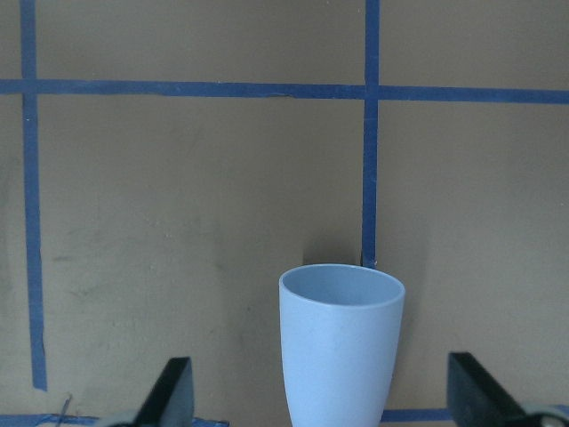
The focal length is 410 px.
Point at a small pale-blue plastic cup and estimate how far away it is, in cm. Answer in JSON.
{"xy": [340, 310], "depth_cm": 22.1}
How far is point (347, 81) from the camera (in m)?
0.285
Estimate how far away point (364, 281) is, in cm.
28.9
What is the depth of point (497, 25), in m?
0.286
